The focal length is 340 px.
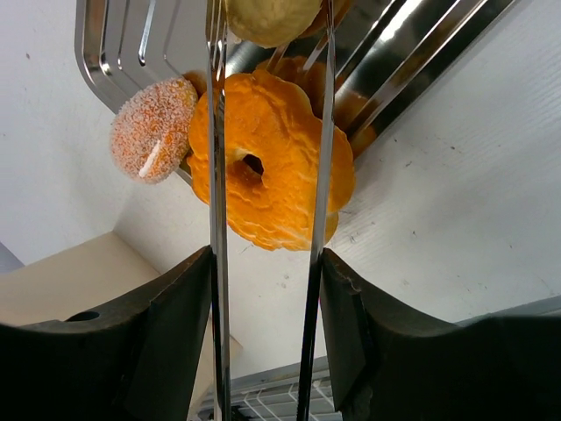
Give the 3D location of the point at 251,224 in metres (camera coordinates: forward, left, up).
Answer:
(0.267, 0.023, -0.007)

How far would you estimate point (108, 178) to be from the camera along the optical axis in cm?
43.6

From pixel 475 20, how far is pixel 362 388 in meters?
0.183

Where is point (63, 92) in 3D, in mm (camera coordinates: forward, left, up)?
(383, 245, 139)

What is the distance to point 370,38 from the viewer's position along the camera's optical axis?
19.8 cm

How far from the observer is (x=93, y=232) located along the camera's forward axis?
550 millimetres

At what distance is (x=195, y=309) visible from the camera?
0.116 metres

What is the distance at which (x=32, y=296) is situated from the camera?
1.189 ft

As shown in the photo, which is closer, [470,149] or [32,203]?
[470,149]

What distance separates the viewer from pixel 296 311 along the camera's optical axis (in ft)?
1.256

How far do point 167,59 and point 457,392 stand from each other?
0.306 meters

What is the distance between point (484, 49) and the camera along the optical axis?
17.5cm

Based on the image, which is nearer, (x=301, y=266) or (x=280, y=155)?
(x=280, y=155)

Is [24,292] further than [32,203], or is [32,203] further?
[32,203]

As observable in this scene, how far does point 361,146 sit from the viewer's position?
0.235 metres

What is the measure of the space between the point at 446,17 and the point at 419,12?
0.014m

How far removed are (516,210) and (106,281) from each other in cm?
43.7
